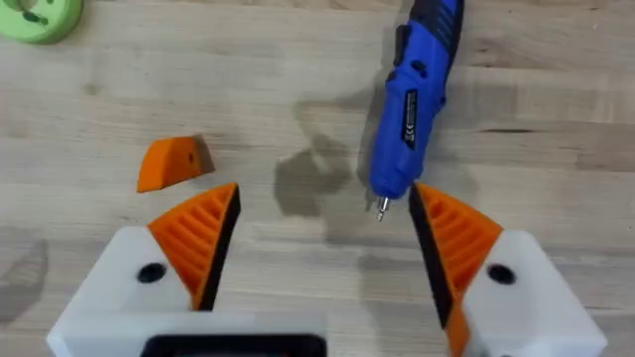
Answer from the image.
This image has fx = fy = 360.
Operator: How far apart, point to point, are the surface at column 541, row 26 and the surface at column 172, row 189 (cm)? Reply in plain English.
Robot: Just about 38.9 centimetres.
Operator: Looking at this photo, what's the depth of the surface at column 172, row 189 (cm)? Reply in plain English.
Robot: 36.8 centimetres from the camera.
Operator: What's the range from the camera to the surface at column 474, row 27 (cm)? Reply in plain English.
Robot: About 33.9 centimetres from the camera.
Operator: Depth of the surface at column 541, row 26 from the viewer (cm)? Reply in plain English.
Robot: Close to 33.7 centimetres.
